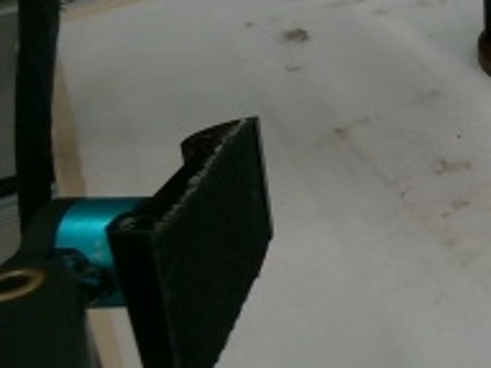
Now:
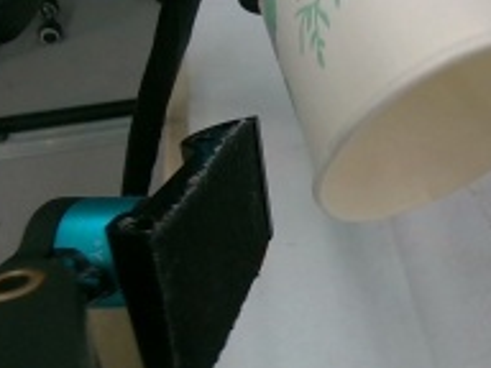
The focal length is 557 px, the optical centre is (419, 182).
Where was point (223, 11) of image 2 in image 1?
[100, 45]
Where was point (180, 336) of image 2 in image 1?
on the gripper
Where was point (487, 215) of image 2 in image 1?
[381, 176]
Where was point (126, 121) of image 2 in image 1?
[19, 197]
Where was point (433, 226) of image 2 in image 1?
[332, 194]
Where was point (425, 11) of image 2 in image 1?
moved
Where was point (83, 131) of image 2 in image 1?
out of view
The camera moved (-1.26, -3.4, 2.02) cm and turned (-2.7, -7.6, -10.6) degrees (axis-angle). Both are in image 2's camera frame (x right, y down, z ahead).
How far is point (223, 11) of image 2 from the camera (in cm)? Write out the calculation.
Same point in image 1: (100, 45)
Lens distortion: small
With the camera's turn undone = (100, 45) rotated by (2.7, 7.6, 10.6) degrees = (218, -21)
Shift in y = -21 - 11 = -32 px
Pixels from centre = -21 - 182 = -203 px
Depth = (focal length · move down - pixels from centre · move ahead) / shift = (557 · (-3.4) - (-203) · 2.02) / (-32) = (-1893.8 - (-410.06)) / (-32) = -1483.74 / (-32) = 46.4 cm
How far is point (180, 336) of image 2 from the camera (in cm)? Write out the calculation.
Same point in image 1: it moves with the camera, so can't triangulate
Estimated depth ≈ 7.5 cm
